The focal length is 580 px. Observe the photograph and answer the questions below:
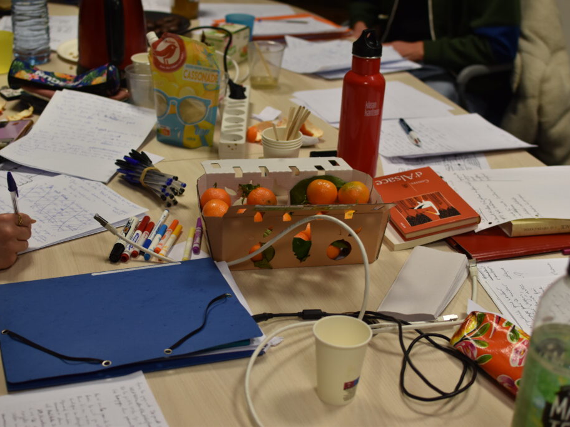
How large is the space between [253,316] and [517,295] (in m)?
0.42

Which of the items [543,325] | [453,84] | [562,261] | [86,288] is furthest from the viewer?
[453,84]

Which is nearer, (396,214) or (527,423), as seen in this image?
(527,423)

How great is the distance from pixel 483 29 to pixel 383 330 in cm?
163

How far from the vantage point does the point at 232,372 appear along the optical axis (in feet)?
2.41

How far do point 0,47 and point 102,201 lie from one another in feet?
2.88

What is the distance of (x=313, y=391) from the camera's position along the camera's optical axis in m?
0.71

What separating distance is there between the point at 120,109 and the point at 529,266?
1010 mm

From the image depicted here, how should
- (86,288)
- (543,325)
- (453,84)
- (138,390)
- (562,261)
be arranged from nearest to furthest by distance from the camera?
(543,325), (138,390), (86,288), (562,261), (453,84)

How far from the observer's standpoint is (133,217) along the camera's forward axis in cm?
103

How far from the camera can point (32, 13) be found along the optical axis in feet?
5.69

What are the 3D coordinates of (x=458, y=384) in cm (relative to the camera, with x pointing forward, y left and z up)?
(73, -22, -21)

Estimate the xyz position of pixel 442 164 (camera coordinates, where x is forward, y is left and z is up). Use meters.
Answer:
(1.33, -0.36, 0.11)

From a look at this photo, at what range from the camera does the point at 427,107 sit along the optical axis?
5.45 feet

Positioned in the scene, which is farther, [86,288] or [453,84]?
[453,84]

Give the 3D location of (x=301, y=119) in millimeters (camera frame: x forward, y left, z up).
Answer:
(1150, -32, 188)

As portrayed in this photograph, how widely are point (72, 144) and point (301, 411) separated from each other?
2.84ft

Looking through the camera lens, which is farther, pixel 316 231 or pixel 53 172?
pixel 53 172

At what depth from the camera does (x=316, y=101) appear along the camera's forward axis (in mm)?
1645

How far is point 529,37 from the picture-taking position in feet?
6.76

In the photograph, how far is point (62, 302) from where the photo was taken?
0.81 metres

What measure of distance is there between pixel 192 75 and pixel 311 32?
40.2 inches

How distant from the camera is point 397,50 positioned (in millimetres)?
2143
